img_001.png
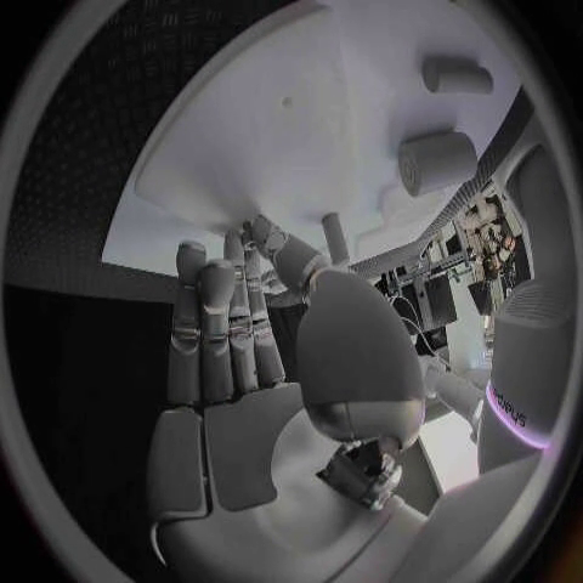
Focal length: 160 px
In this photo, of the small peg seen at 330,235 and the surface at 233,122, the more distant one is the small peg seen at 330,235.
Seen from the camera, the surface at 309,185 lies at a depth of 0.102 meters.
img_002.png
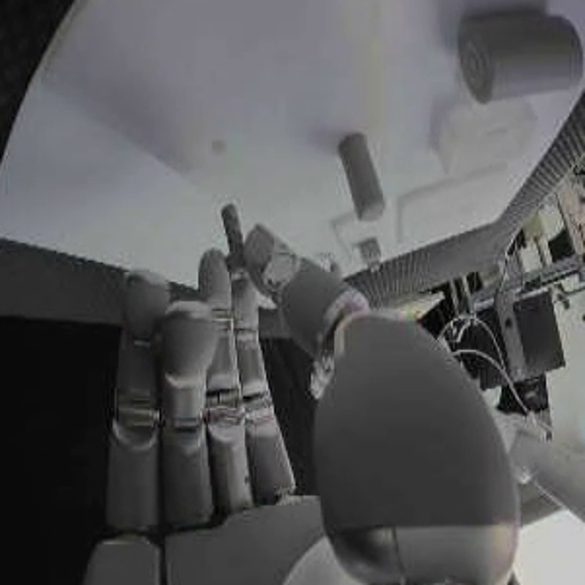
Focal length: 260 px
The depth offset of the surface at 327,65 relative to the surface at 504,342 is -0.832 meters.
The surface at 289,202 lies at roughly 0.193 meters from the camera.
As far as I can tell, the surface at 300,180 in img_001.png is 0.096 meters from the camera.
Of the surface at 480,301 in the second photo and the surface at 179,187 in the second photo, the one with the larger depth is the surface at 480,301 in the second photo.
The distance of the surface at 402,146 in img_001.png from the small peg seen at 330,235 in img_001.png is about 0.082 meters.
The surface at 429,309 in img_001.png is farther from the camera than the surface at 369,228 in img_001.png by 0.700 meters.
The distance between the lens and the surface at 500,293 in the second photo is 0.959 meters.
